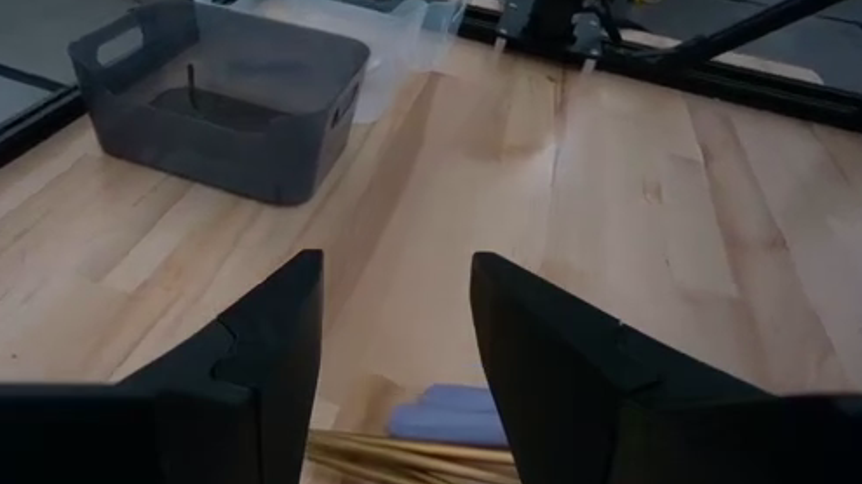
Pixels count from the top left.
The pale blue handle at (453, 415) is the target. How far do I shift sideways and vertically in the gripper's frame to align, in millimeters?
41 mm right and 154 mm down

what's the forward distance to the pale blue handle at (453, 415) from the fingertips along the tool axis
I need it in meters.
0.134 m

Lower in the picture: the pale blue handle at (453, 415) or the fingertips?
the pale blue handle at (453, 415)

